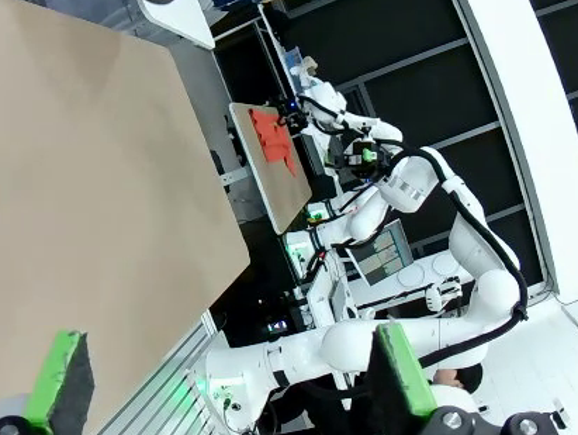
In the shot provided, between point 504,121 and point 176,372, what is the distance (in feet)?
14.580

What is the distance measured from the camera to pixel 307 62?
435.4 cm

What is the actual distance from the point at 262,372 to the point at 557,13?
14.927 ft

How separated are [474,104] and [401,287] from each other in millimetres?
2271

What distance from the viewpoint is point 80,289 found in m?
0.607

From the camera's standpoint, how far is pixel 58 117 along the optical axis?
2.211 ft

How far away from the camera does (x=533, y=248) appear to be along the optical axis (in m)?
4.926

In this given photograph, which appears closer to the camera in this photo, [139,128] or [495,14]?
[139,128]

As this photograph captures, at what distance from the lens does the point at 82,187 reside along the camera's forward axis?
26.70 inches

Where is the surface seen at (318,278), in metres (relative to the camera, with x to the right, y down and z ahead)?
(0.143, 0.288, 2.420)

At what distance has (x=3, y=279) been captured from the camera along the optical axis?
48.1cm

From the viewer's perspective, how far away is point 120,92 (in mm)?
886

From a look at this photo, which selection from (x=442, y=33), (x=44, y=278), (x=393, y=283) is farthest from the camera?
(x=442, y=33)

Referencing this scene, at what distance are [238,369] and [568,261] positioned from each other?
451.9 centimetres

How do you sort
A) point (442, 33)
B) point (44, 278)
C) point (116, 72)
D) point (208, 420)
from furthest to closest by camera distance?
point (442, 33)
point (208, 420)
point (116, 72)
point (44, 278)

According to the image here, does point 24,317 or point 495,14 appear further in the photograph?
point 495,14

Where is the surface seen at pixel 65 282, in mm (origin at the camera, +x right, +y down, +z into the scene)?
(-272, 82, 581)

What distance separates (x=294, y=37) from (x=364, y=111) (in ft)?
3.290

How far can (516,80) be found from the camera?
433.2cm

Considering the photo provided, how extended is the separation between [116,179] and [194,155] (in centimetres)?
38.7

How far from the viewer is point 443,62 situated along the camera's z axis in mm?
4638

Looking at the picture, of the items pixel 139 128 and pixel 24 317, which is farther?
pixel 139 128

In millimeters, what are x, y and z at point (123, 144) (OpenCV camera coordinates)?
(-284, -125, 838)
